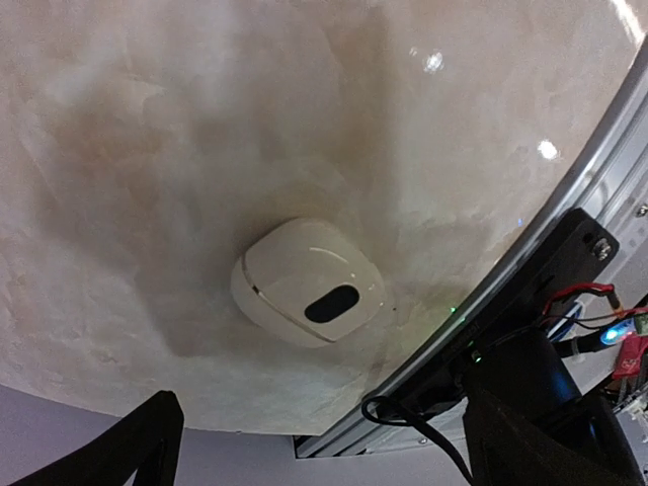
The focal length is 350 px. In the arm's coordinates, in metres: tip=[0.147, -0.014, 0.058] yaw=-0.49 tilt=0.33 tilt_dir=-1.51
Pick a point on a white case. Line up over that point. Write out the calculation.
White case: at (307, 284)
Where the gripper would land: (305, 329)
Offset right in the image ≈ 0.002 m
Offset up in the image ≈ 0.019 m
Image right, in the arm's axes = (cos(yaw), sin(yaw)) = (cos(-0.49), sin(-0.49)) = (0.882, -0.471)
Image up, in the arm's axes = (-sin(yaw), cos(yaw)) = (0.471, 0.882)
Move = offset right × image right + offset up × image up = 0.002 × (0.882, -0.471) + 0.019 × (0.471, 0.882) = (0.011, 0.016) m
Goal = tip + move = (0.147, -0.014) + (0.011, 0.016) = (0.158, 0.002) m
Length of the move = √(0.011² + 0.016²) = 0.019 m
Lined up before moving (within 0.02 m)? 0.019 < 0.02, so yes
